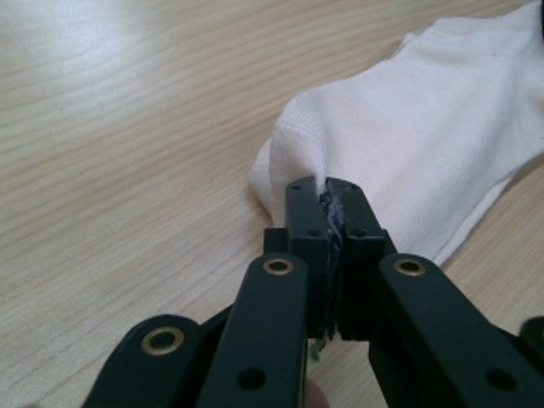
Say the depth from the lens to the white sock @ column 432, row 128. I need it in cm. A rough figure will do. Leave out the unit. 14
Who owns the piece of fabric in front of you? I can't tell who owns it from a photo.
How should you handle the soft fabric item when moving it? I should keep a firm pinch on the fabric and lift it slowly so that it doesn't slip or snag.
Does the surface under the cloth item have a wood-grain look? Yes, the surface shows a light wood-grain pattern.
